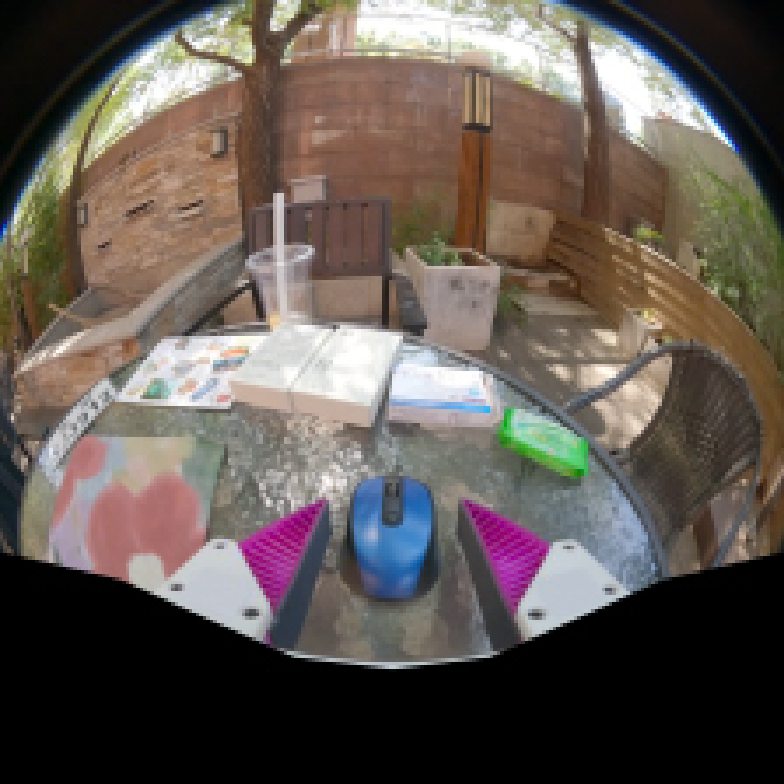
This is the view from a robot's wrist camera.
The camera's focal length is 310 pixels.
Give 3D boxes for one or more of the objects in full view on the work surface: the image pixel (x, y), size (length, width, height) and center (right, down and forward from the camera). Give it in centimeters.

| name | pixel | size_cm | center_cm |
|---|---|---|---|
| blue computer mouse | [390, 523] | [7.9, 5.3, 3.8] | [0.0, 9.0, 17.6] |

